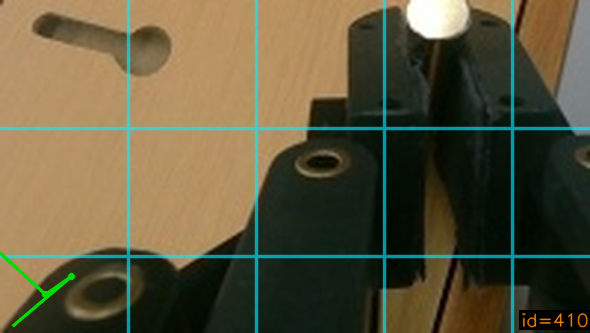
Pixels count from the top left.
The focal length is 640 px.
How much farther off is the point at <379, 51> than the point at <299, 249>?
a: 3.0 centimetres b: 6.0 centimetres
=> a
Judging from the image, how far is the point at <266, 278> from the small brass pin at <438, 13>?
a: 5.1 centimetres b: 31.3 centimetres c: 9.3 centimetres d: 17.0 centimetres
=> a
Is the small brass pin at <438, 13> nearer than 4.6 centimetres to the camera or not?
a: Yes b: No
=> b
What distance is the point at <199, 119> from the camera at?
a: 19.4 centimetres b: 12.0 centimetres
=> b
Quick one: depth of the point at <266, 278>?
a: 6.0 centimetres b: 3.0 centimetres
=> a
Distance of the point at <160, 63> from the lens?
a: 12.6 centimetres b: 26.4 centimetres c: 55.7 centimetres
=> a
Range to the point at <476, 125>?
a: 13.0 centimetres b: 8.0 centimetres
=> b
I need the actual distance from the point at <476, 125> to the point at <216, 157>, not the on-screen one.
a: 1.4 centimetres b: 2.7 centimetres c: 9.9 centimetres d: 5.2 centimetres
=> d
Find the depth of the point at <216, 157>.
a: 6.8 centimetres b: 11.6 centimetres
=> b
